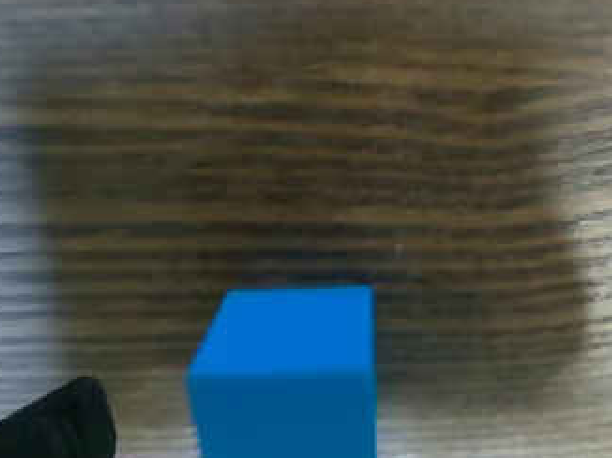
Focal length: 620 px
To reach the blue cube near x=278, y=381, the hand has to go left.
